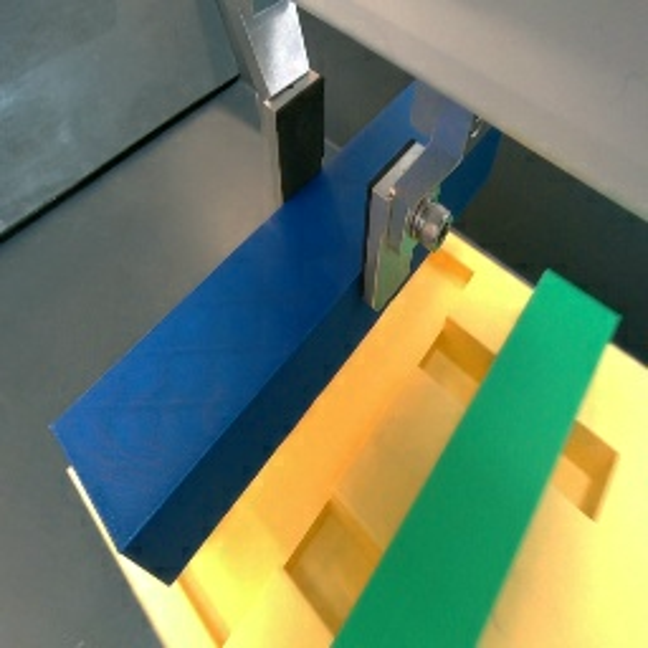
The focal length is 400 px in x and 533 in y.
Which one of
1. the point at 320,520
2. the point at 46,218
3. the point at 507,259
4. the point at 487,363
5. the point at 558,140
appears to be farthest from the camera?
the point at 46,218

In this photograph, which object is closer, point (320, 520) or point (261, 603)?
point (261, 603)

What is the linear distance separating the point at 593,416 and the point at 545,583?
72 mm

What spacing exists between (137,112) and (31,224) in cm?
12.7

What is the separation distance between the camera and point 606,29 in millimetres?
52

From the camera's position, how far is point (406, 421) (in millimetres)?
199

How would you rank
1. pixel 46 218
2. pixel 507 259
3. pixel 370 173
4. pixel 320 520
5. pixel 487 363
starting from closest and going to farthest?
pixel 370 173, pixel 320 520, pixel 487 363, pixel 507 259, pixel 46 218

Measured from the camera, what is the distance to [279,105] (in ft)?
0.436

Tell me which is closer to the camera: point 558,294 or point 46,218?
point 558,294

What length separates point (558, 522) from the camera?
0.174 m

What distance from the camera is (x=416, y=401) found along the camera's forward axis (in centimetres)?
20.4

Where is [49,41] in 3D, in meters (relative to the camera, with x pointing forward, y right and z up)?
(0.358, -0.244, 0.194)

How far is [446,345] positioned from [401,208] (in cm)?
14.4

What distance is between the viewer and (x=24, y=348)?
11.32 inches

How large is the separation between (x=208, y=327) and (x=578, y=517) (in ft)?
0.562

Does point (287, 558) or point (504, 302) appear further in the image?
point (504, 302)

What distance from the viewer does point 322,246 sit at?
0.472ft

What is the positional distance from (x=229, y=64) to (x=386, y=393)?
1.191ft

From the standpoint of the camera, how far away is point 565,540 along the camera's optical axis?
17.0 cm

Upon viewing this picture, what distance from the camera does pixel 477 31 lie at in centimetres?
6.3

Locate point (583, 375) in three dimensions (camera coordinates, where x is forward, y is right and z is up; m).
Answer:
(0.177, 0.121, -0.018)

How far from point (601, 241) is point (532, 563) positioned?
0.180 metres

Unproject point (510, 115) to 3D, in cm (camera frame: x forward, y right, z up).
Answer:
(6.6, 3.3, 2.6)
